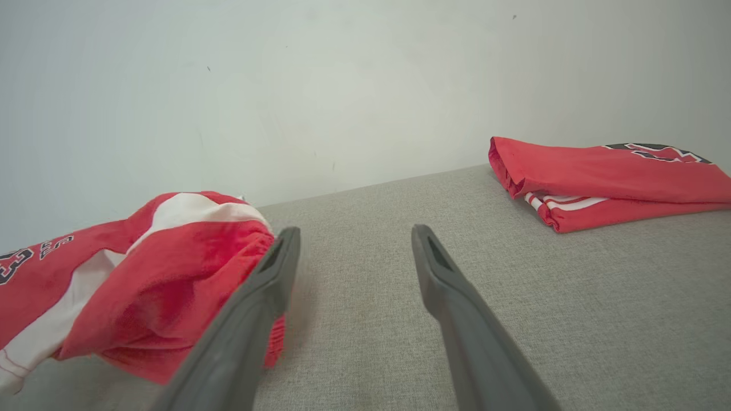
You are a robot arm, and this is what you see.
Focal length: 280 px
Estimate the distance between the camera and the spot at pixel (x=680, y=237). 9.1 inches.
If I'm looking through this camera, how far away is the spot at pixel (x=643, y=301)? 7.5 inches.
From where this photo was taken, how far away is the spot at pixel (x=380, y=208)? 14.9 inches.
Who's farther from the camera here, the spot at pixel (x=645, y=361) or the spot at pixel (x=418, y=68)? The spot at pixel (x=418, y=68).
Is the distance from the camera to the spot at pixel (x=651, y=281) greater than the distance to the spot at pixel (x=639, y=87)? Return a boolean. False
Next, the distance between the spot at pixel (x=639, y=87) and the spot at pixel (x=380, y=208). 23.6 inches.
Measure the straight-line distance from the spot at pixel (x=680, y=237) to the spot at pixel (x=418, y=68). 18.7 inches.
